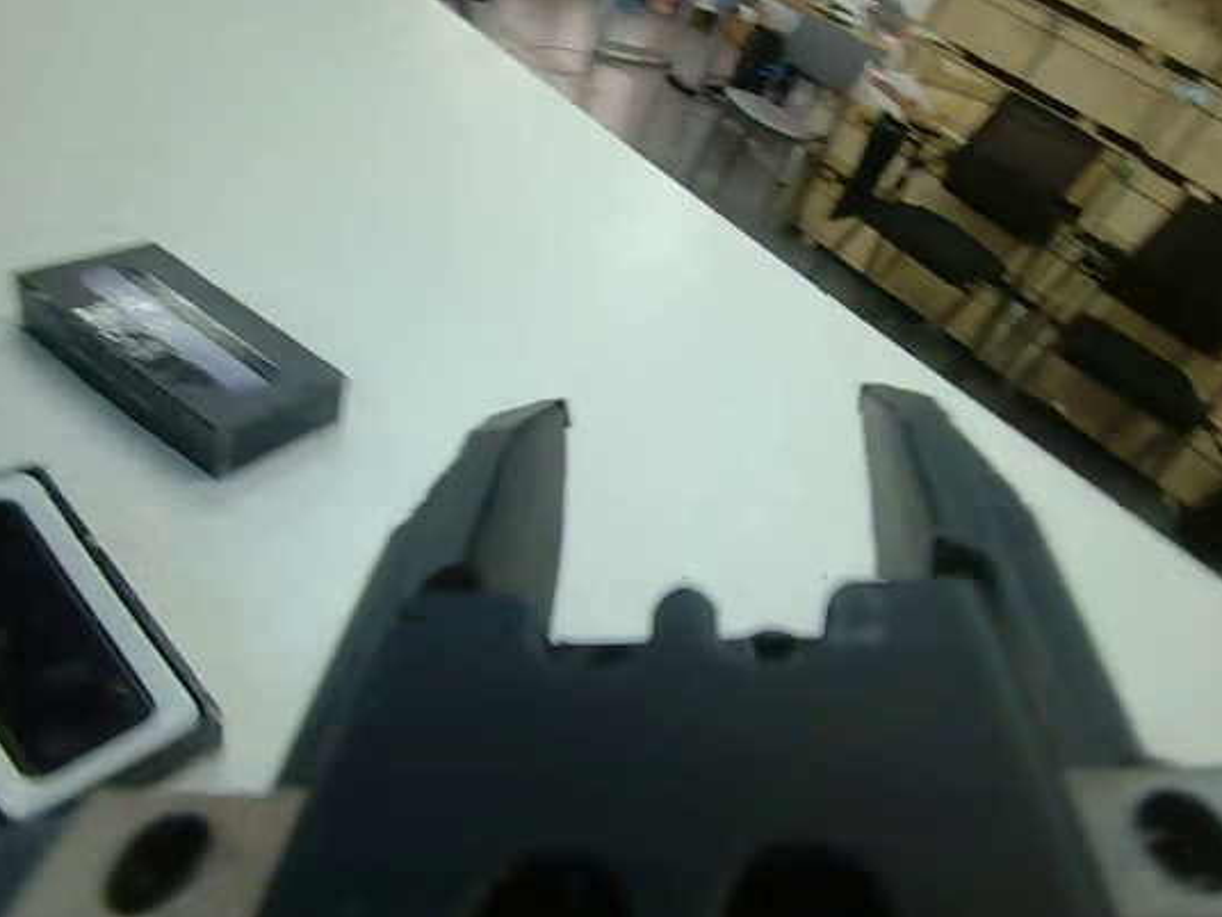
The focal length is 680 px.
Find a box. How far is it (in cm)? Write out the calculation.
Position in the image: (208, 375)
Edge pixels: (51, 267), (294, 437)
Apparent span = √((294 − 51)² + (437 − 267)²) = 297 px
True span ≈ 11.1 cm
Depth = focal length × true span ÷ apparent span = 680 × 11.1 ÷ 297 = 25.4 cm
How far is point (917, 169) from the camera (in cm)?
245.6
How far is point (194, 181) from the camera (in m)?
0.37
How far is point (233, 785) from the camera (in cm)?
17.9
